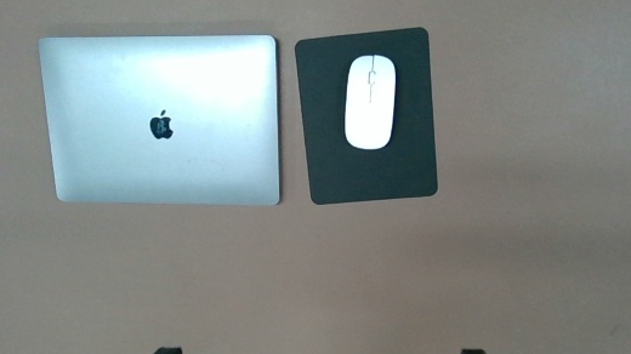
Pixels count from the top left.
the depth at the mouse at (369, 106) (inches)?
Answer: Along the camera's viewing axis, the mouse at (369, 106) is 22.7 inches out.
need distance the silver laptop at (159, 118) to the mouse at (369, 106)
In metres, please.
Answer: The direct distance between the silver laptop at (159, 118) and the mouse at (369, 106) works out to 0.268 metres.
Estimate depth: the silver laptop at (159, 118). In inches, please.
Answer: From the lens, the silver laptop at (159, 118) is about 23.6 inches away.
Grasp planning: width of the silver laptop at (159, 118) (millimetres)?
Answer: The estimated width of the silver laptop at (159, 118) is 210 millimetres.
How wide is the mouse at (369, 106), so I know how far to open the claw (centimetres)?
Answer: The mouse at (369, 106) measures 5.9 centimetres across.
